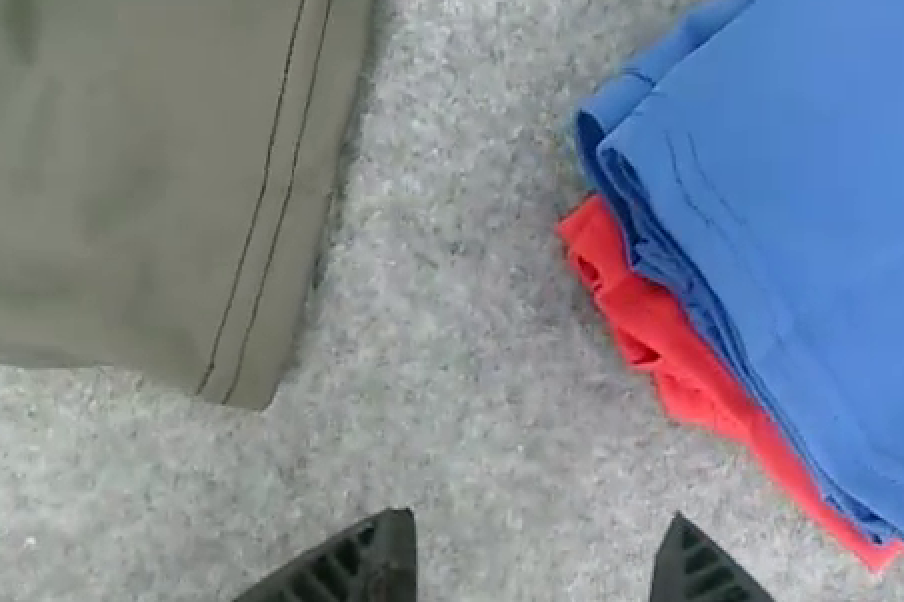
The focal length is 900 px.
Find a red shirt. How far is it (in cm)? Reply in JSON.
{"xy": [671, 361], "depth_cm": 25.4}
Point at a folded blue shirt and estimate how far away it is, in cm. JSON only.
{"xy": [857, 171], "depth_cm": 24.3}
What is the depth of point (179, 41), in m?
0.237
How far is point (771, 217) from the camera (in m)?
0.236
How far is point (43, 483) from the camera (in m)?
0.241
